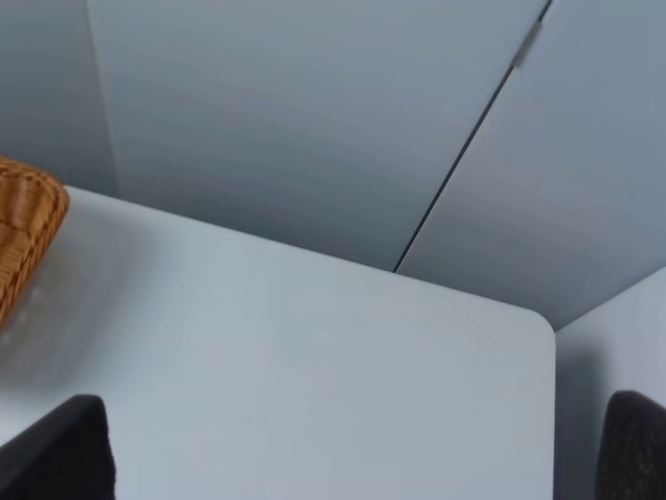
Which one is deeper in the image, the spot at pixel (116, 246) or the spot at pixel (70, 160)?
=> That would be the spot at pixel (70, 160).
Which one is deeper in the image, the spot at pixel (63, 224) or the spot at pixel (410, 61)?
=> That would be the spot at pixel (63, 224).
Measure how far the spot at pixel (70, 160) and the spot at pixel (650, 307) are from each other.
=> Looks like 0.708 m.
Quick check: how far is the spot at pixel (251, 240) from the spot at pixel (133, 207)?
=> Looks like 0.121 m.
